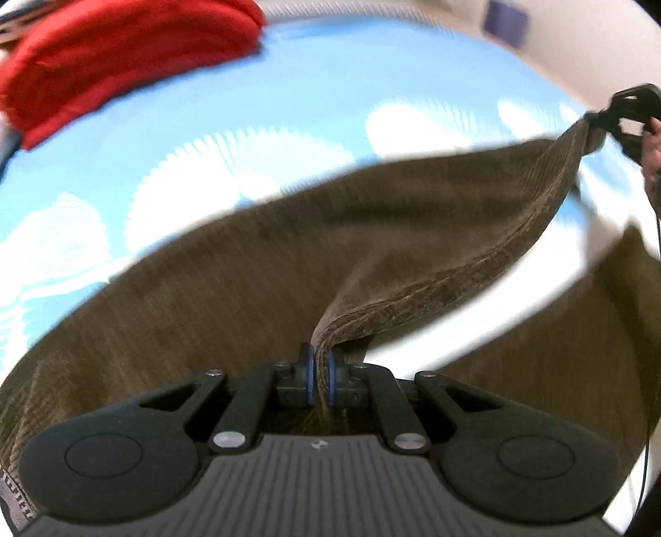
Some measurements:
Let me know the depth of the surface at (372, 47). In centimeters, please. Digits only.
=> 56.9
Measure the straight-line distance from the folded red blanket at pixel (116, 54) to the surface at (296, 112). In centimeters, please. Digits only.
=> 40.6
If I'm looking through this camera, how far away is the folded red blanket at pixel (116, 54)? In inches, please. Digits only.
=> 14.4
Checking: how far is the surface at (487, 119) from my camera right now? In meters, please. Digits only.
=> 0.434
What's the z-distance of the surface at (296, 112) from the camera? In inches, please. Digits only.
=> 15.8
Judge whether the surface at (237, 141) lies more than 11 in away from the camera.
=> yes
